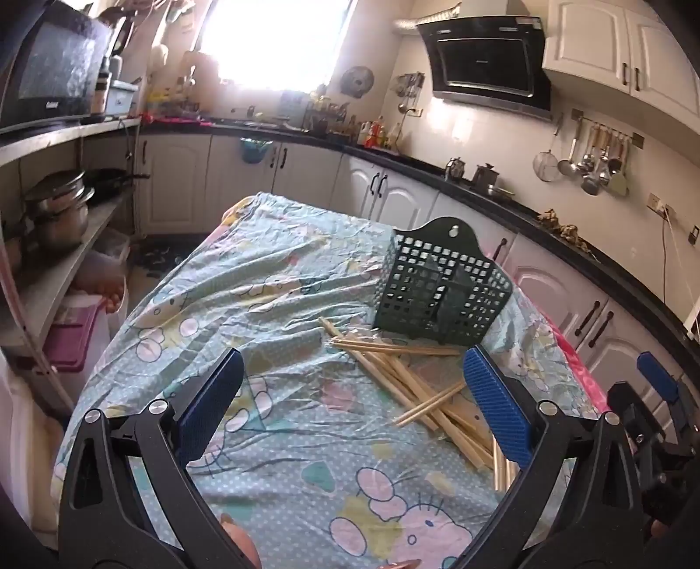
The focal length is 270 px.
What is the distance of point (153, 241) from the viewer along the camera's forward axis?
4.133 ft

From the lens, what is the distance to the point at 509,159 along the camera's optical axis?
121.5 cm

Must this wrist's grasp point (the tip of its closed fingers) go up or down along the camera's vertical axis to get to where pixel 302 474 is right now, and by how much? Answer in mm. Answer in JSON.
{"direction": "down", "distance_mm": 119}

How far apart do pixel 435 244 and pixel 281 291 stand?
23.0 centimetres

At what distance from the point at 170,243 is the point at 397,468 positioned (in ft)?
5.351

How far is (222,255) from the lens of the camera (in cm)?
40.7

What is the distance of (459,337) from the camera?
36.5 cm

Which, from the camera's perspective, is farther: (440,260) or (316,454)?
(440,260)

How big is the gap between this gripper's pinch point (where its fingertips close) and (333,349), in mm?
182

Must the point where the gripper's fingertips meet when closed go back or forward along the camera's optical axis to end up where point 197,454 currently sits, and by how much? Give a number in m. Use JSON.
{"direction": "back", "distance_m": 0.070}

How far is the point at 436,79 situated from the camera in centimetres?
139.5

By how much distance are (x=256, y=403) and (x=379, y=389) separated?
12.9 centimetres

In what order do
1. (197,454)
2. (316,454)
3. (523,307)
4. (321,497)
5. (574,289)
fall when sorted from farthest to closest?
(574,289), (523,307), (316,454), (321,497), (197,454)

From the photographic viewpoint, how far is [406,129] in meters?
1.846

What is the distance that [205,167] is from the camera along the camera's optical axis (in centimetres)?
122.4

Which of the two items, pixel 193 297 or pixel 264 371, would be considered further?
pixel 193 297

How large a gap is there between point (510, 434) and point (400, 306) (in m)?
0.278

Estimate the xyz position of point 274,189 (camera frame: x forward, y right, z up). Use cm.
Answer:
(151.1, -44.6, 53.6)

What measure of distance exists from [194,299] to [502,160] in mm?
1590

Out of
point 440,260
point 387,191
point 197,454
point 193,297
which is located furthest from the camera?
point 387,191

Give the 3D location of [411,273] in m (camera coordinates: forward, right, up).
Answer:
(0.319, 0.074, 0.006)

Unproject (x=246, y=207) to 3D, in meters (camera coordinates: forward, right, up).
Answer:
(0.620, -0.254, 0.178)

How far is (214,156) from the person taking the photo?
1.215 m

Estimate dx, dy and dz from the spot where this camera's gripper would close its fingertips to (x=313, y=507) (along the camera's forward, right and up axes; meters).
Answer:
(0.015, -0.027, -0.135)

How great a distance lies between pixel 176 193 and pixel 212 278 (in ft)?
4.101

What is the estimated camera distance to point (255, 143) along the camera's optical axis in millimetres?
1196
